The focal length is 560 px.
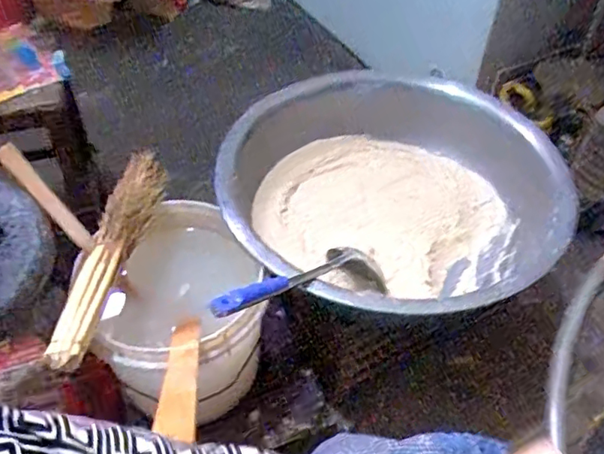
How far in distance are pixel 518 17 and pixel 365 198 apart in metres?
0.65

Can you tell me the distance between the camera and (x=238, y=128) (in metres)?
0.94

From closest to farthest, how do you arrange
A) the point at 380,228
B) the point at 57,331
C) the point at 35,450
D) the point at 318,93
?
1. the point at 35,450
2. the point at 57,331
3. the point at 380,228
4. the point at 318,93

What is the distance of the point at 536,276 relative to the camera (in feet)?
2.42

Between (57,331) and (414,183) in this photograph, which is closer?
(57,331)

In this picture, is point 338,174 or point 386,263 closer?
point 386,263

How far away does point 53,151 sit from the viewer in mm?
1156

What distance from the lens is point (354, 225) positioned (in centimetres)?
93.6

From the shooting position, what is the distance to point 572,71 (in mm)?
1314

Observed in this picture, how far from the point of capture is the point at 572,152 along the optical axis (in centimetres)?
133.5

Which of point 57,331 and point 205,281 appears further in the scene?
point 205,281

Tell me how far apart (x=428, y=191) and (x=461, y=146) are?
251 millimetres

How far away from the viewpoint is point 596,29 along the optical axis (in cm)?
127.3

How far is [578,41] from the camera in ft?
4.23

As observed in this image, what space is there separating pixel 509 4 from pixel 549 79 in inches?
7.98

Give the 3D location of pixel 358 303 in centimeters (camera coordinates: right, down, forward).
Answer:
(7.1, 9.7, 71.0)

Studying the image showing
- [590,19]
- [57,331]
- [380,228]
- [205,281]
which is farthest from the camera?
[590,19]

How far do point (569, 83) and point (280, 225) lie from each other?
33.15 inches

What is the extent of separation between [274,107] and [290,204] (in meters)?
0.18

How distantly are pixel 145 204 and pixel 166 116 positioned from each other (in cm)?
49.8

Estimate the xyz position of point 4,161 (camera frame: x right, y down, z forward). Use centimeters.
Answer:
(-39.2, -8.7, 73.8)

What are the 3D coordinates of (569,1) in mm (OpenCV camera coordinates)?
(601, -505, 1259)

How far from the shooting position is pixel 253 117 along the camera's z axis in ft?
3.13
